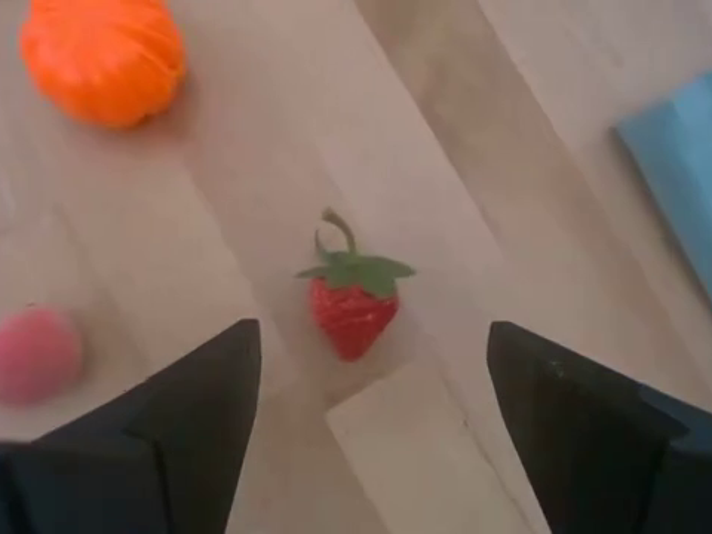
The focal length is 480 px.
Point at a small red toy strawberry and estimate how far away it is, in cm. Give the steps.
Pixel: (355, 298)
Endpoints: (313, 267), (389, 322)
Apparent size = sqrt((389 - 313)^2 + (322 - 267)^2) = 94 px
Physical size: about 3.2 cm
Distance = focal length * physical size / apparent size = 480 * 3.2 / 94 = 16.3 cm
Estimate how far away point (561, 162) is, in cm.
20.3
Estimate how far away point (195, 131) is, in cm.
19.0
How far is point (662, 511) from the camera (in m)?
0.060
